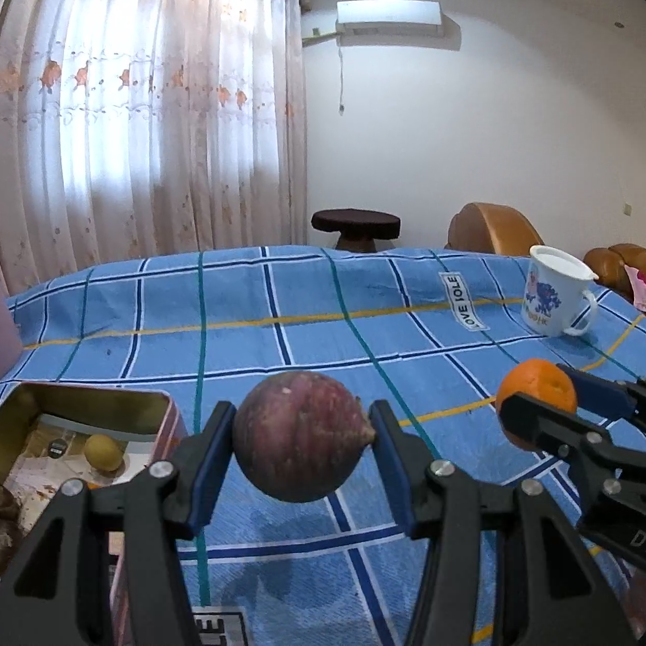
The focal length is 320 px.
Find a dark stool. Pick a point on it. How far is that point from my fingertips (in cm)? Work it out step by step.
Where the fingertips would meet: pixel (301, 410), depth ≈ 13.1 cm
Dark stool: pixel (356, 222), depth ≈ 189.8 cm
Ahead = object depth − fingertip depth = 189.8 − 13.1 = 176.7 cm
Right of the fingertips ≈ 33.9 cm
Down from the fingertips ≈ -69.9 cm
Total distance = √(ahead² + right² + down²) = √(176.7² + 33.9² + (-69.9)²) = 193.0 cm
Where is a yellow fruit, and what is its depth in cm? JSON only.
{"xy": [103, 452], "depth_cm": 16.1}
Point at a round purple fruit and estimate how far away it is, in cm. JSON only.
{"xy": [298, 434], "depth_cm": 9.3}
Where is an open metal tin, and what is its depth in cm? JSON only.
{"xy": [146, 394], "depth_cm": 17.6}
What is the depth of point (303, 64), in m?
1.879
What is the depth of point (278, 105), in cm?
174.8
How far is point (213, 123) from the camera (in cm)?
128.4
